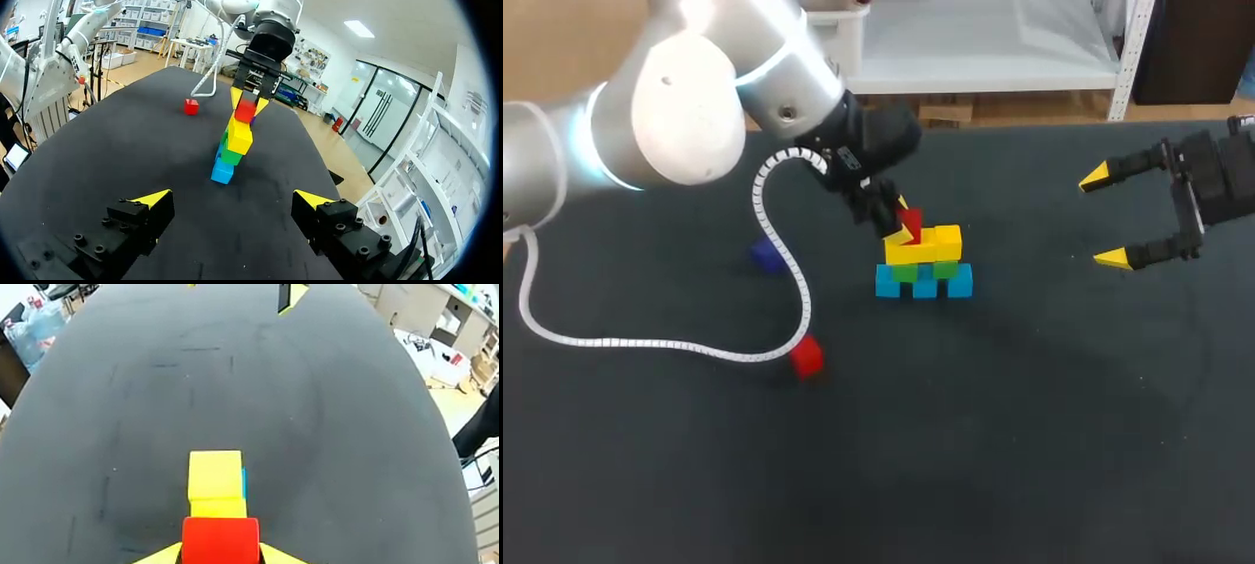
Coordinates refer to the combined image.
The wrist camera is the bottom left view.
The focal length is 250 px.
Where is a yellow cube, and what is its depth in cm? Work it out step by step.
Location: (215, 477)
Opposite edges: (188, 477), (241, 474)
Size in pixels = sqrt((241 - 188)^2 + (477 - 474)^2) = 53 px
True size ≈ 3.1 cm
Depth = focal length * true size / size in pixels = 250 * 3.1 / 53 = 14.6 cm
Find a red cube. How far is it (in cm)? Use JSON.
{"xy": [220, 553], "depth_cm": 10.2}
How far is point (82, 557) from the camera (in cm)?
19.9
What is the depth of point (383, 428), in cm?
26.6
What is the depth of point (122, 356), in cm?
33.4
